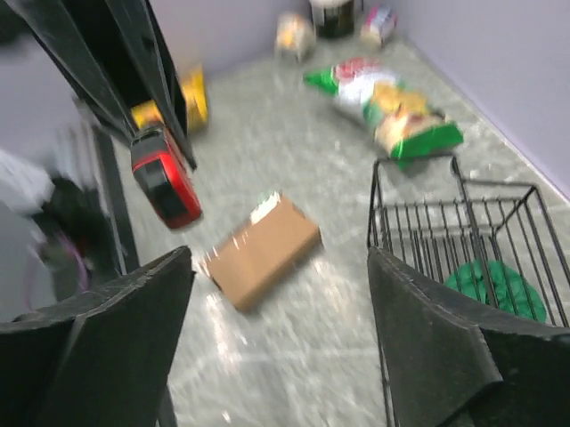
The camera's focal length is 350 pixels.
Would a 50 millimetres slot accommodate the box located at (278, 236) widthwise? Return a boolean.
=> false
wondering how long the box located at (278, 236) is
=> about 176 millimetres
